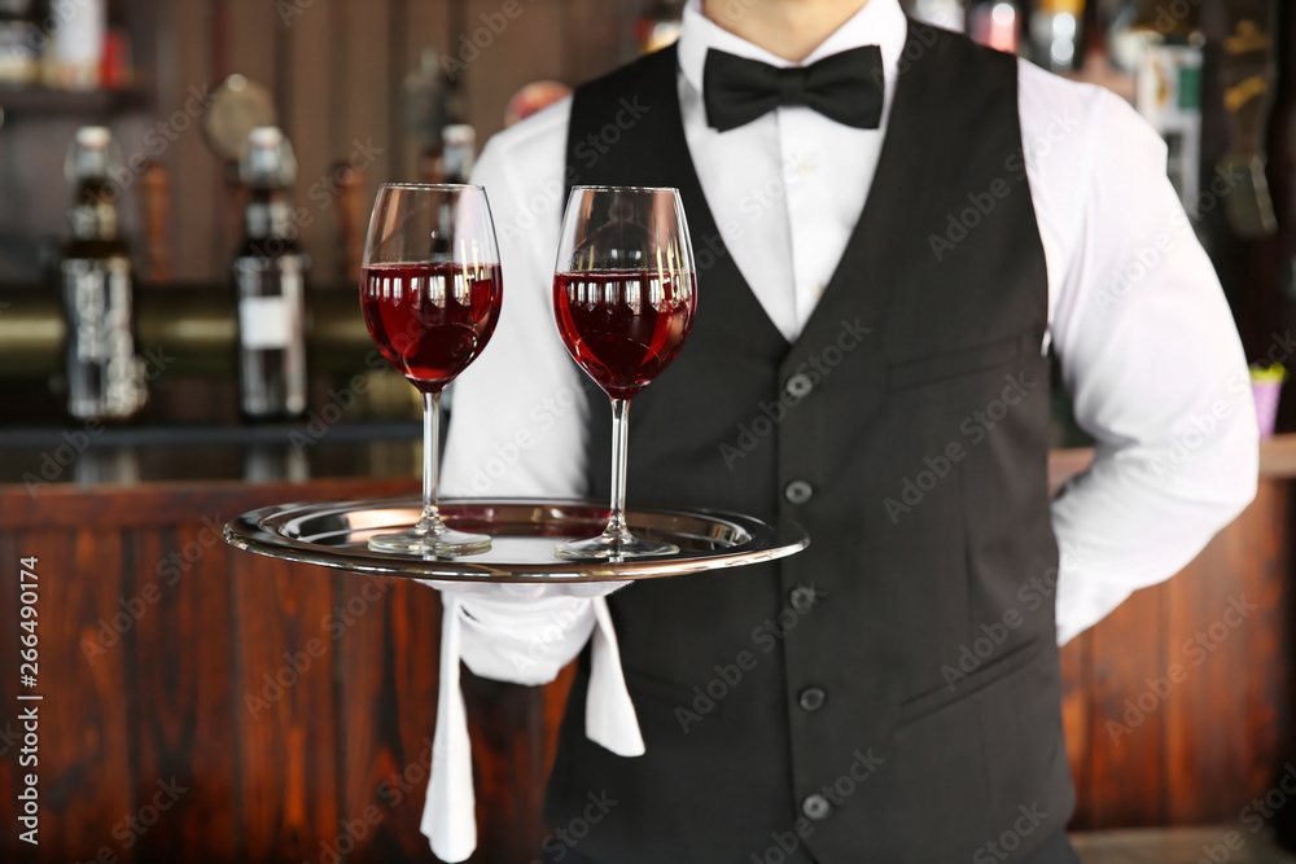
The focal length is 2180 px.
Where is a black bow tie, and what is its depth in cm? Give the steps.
Pixel: (795, 86)
Edge pixels: (703, 91), (881, 86)
Size in pixels = sqrt((881 - 703)**2 + (91 - 86)**2) = 178 px
True size ~ 11.8 cm
Distance = focal length * true size / size in pixels = 2180 * 11.8 / 178 = 144.5 cm
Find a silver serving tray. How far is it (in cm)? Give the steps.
Pixel: (509, 539)
Edge pixels: (224, 534), (805, 544)
Size in pixels = sqrt((805 - 224)**2 + (544 - 534)**2) = 581 px
True size ~ 32.9 cm
Distance = focal length * true size / size in pixels = 2180 * 32.9 / 581 = 123.4 cm
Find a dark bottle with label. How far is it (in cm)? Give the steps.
Pixel: (270, 285)
Edge pixels: (267, 127), (272, 417)
Size in pixels = sqrt((272 - 267)**2 + (417 - 127)**2) = 290 px
True size ~ 29.3 cm
Distance = focal length * true size / size in pixels = 2180 * 29.3 / 290 = 220.3 cm
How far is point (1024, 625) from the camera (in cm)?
144.8
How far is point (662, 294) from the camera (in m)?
1.23
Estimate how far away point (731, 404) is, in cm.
140.9
